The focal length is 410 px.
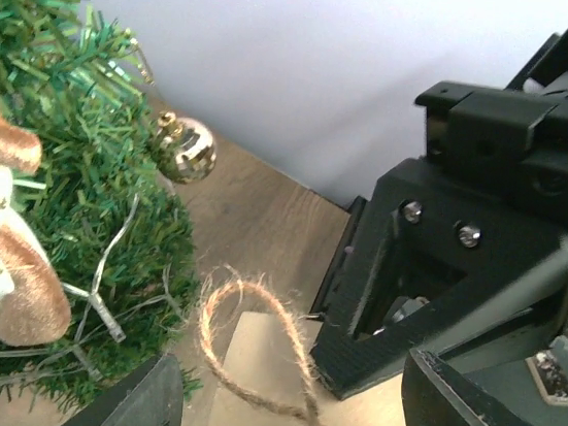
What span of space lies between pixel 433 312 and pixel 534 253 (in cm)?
3.3

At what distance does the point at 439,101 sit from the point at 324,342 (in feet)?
0.300

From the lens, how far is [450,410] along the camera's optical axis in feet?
0.229

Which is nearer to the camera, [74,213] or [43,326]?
[43,326]

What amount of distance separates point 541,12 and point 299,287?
20.25 inches

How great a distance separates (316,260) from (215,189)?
0.211m

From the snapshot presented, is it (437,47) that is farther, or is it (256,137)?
(256,137)

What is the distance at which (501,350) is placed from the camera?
12.7cm

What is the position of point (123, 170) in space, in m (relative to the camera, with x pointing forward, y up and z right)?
(0.203, 0.021, -0.080)

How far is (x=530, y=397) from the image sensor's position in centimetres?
65.1

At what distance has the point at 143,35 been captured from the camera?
2.623 ft

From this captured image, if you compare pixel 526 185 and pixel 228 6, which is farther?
pixel 228 6

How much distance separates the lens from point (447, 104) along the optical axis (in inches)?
5.49

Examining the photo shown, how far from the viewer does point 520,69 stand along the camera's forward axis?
59.7 cm

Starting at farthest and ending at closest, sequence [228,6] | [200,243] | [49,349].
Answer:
[228,6] > [200,243] > [49,349]

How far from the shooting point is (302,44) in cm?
69.7

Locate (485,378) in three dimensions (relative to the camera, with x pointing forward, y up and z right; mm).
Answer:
(642, -271, 330)

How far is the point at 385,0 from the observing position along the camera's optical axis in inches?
24.08

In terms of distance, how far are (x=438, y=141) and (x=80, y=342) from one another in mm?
237

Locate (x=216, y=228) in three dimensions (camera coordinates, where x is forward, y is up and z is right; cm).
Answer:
(64.4, -2.5, -10.6)

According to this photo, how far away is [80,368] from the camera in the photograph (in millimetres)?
254

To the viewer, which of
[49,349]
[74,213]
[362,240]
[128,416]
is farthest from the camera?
[49,349]

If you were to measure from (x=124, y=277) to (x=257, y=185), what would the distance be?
546 millimetres
